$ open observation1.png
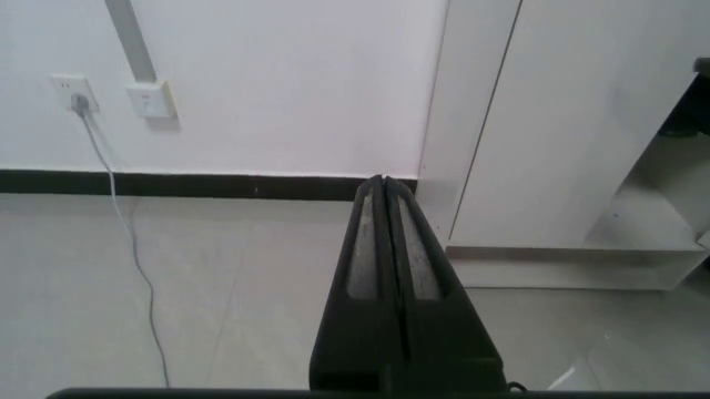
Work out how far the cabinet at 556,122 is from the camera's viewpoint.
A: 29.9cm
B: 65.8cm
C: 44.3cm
C
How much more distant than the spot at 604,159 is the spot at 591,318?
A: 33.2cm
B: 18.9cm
B
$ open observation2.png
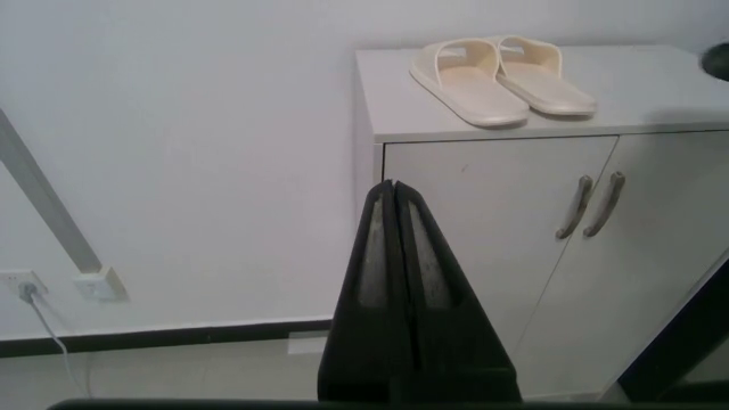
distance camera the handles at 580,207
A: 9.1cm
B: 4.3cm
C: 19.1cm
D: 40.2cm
D
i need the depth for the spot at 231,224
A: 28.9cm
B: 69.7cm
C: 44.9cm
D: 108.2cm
B
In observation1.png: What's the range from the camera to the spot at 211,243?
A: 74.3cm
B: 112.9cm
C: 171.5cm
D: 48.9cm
A
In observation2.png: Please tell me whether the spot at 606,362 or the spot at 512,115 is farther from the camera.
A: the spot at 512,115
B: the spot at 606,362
B
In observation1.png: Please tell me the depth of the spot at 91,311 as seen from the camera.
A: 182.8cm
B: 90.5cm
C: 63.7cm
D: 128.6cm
C
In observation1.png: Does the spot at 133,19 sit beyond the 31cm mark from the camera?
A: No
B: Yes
B
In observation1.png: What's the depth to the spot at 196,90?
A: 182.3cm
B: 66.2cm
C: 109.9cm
B
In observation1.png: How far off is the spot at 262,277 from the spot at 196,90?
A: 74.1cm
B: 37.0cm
B
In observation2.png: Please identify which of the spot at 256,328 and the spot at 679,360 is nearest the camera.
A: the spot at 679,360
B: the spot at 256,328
A
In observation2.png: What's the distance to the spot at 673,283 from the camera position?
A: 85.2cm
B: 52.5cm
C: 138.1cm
B
